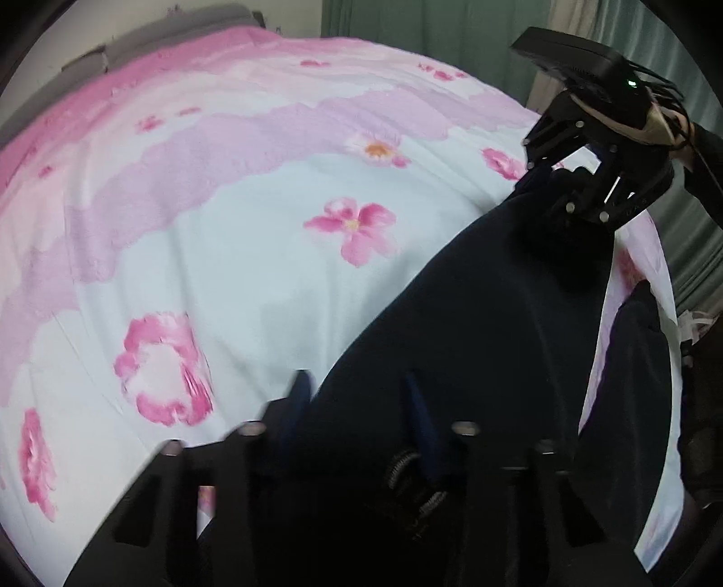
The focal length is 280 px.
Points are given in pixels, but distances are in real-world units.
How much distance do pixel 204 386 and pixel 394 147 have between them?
0.24 meters

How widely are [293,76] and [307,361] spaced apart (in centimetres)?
45.8

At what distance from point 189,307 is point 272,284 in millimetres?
48

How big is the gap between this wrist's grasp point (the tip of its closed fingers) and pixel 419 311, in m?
0.04

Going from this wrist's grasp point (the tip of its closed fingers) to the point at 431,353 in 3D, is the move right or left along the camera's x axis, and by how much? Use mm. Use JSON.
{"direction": "right", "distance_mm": 36}

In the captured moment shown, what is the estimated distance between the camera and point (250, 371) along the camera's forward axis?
0.391ft

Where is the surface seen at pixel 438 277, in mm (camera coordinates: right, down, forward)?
(44, -16, 146)

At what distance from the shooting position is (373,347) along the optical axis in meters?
0.13

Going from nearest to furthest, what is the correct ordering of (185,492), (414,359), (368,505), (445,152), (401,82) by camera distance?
(185,492) < (368,505) < (414,359) < (445,152) < (401,82)

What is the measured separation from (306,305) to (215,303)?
0.05 metres

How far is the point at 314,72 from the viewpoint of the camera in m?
0.35

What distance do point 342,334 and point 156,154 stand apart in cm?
24.3

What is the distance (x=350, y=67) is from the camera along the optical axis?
384 millimetres

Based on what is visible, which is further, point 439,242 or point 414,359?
point 439,242

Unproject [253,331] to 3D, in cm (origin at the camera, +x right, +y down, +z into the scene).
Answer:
(-4.9, 1.2, 12.5)

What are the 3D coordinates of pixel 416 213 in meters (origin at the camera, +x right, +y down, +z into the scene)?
(0.039, -0.060, 0.172)

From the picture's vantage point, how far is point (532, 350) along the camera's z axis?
13.4 centimetres

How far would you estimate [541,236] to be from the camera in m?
0.14

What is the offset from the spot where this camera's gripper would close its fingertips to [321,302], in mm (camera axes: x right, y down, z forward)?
(-17, -36, 2)

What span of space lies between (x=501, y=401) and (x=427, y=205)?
0.445 feet

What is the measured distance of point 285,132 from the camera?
212mm

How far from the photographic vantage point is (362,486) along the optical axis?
9.7 cm

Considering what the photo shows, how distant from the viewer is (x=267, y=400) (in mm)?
116

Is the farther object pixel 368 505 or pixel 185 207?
pixel 185 207

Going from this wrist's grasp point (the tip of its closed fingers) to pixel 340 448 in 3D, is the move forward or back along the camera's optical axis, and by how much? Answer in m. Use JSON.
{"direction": "back", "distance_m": 0.024}

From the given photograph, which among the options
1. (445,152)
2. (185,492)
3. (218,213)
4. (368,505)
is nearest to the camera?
(185,492)

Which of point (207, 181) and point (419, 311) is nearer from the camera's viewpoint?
point (419, 311)
